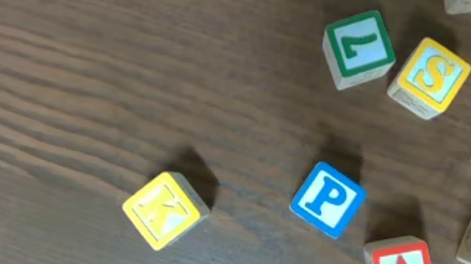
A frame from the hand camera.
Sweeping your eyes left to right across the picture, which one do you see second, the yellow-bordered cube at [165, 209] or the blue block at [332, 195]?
the blue block
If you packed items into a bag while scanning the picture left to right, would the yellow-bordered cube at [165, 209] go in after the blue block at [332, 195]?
no
